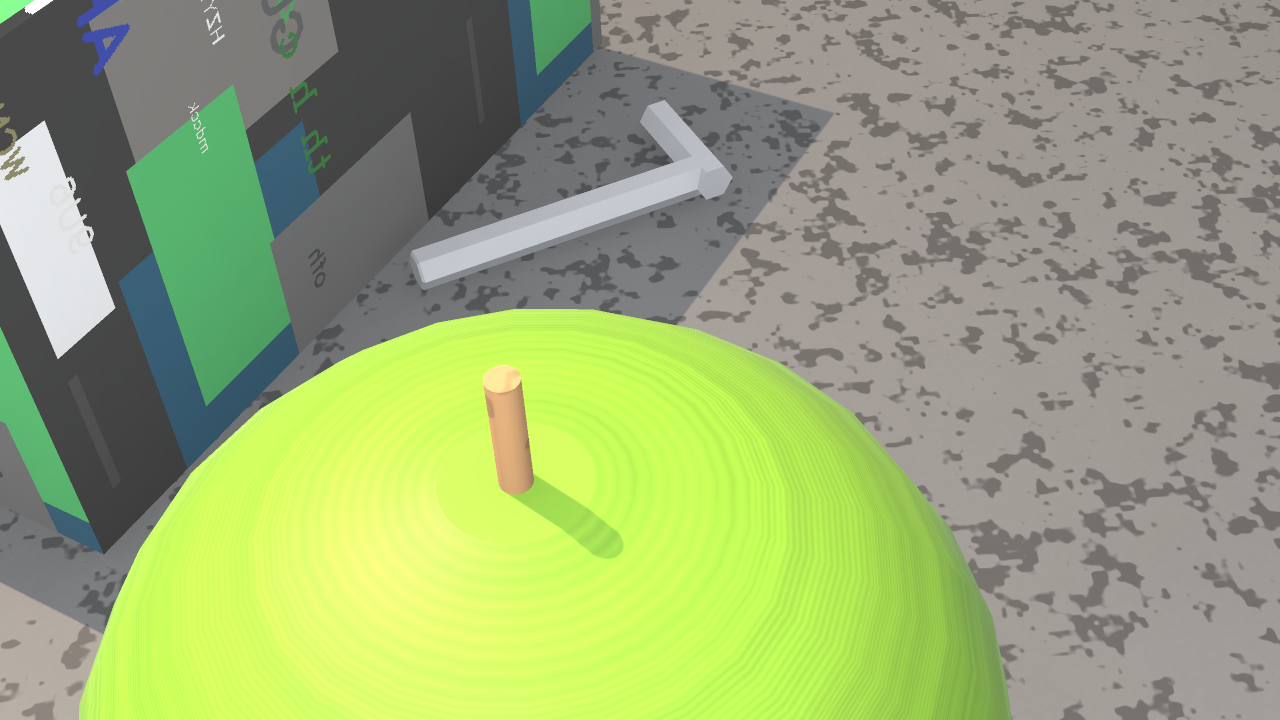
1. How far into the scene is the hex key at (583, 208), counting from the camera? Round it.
approximately 0.23 metres
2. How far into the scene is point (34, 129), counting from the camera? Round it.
approximately 0.16 metres
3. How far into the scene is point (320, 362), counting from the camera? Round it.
approximately 0.22 metres
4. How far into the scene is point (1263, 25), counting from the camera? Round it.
approximately 0.27 metres
